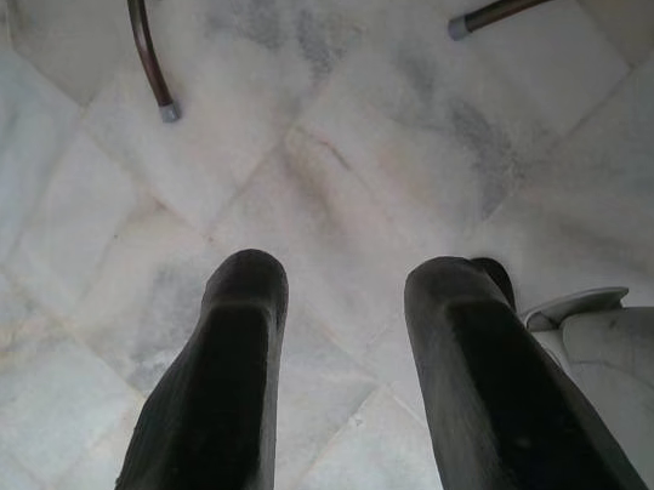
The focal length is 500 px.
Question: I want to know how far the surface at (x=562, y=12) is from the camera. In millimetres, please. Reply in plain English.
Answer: Somewhere near 572 mm.

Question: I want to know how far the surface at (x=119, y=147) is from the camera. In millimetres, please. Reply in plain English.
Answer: Somewhere near 656 mm.

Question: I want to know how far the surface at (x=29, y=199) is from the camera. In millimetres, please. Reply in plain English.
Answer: Somewhere near 681 mm.

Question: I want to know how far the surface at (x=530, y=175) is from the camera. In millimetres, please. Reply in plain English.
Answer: Somewhere near 579 mm.

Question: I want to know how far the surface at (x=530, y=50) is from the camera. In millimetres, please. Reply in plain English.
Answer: Somewhere near 578 mm.

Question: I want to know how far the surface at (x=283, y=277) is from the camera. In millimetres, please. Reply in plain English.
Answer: Somewhere near 98 mm.

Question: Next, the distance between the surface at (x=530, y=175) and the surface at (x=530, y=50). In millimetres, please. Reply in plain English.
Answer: Straight line: 144 mm.

